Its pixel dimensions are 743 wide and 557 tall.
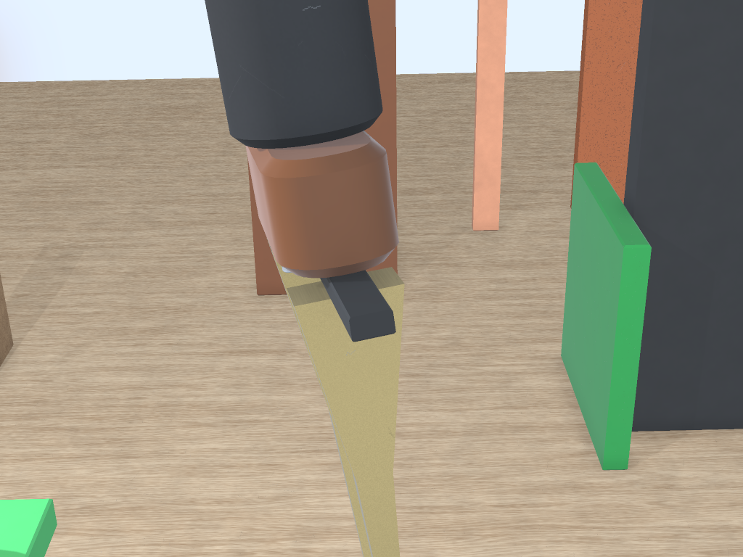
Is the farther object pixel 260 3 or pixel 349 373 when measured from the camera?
pixel 349 373

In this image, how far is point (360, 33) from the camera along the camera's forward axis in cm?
26.2

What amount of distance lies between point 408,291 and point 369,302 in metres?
2.67

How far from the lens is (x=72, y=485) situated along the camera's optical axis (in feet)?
6.96

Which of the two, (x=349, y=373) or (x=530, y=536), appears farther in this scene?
(x=530, y=536)

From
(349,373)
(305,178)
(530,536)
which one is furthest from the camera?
(530,536)

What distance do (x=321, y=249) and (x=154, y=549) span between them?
1805mm

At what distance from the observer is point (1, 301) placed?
8.438 feet

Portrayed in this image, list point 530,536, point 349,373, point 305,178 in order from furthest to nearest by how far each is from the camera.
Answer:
point 530,536 → point 349,373 → point 305,178

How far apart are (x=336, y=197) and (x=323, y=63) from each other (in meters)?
0.03

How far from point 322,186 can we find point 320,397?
7.170 feet

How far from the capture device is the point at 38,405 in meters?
2.40

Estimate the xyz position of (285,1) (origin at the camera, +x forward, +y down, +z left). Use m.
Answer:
(0.249, -0.066, 0.021)

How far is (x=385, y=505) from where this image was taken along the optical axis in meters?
0.29

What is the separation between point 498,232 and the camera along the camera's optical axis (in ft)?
10.76

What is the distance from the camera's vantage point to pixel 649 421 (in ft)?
7.38

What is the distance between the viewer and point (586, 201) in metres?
2.23

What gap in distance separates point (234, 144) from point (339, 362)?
12.905 ft

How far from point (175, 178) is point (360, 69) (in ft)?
11.83

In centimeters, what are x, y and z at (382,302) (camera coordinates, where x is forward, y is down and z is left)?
(23.8, 0.5, -0.3)

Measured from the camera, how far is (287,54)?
0.25 m

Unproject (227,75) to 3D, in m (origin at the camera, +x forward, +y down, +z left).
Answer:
(0.264, -0.052, 0.036)
